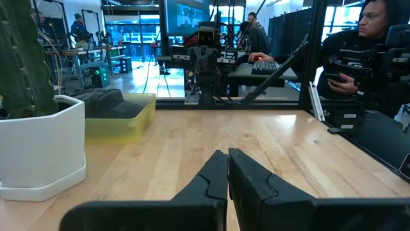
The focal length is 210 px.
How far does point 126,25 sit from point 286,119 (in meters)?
4.878

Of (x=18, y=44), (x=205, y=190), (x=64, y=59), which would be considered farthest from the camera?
(x=64, y=59)

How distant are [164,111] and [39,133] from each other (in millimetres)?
465

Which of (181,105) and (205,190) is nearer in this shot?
(205,190)

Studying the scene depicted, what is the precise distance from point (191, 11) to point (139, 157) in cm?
118.0

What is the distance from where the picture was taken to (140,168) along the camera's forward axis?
1.350ft

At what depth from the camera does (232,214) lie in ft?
1.009

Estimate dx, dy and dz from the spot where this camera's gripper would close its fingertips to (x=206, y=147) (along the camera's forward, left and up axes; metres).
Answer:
(0.389, 0.011, -0.052)

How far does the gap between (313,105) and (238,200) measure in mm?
722

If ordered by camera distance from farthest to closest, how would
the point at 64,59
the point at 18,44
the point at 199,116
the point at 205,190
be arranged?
the point at 64,59 > the point at 199,116 > the point at 18,44 > the point at 205,190

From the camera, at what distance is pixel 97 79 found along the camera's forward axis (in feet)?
15.695

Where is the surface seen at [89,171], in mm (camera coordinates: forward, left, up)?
(403, 230, -105)

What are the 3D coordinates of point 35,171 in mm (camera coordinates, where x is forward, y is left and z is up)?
(313, 261, -84)

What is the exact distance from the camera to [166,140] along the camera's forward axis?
0.530 m

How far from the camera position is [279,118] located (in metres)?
0.677

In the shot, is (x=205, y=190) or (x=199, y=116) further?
(x=199, y=116)

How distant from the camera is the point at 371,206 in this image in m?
0.035

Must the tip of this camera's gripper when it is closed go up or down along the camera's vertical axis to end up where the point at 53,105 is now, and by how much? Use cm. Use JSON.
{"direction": "up", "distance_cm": 3.9}

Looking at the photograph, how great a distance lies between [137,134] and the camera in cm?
51.3

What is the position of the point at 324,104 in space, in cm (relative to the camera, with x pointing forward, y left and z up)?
(76.7, -43.8, 4.9)

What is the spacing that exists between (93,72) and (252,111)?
16.433ft

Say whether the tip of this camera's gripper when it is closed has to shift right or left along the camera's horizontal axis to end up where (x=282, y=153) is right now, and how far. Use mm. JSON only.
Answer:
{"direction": "right", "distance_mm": 162}

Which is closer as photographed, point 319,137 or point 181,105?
point 319,137

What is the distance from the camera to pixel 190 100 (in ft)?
2.567

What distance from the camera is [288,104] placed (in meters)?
0.773

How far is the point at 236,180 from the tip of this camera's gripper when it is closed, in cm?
2.6

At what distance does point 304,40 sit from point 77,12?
5.362 meters
